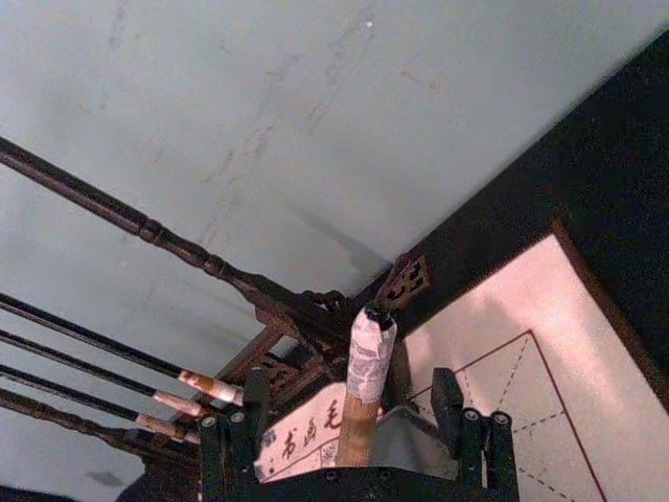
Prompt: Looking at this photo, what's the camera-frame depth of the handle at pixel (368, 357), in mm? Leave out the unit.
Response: 137

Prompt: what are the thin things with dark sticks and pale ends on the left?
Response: calligraphy brushes

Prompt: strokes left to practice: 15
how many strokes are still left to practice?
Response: 15 strokes

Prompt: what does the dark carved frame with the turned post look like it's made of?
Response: dark wood

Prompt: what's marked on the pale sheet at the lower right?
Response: it has a reddish-brown square outline with dashed guide lines inside.

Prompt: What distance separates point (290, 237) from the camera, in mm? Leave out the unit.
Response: 392

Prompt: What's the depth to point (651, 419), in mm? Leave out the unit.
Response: 171

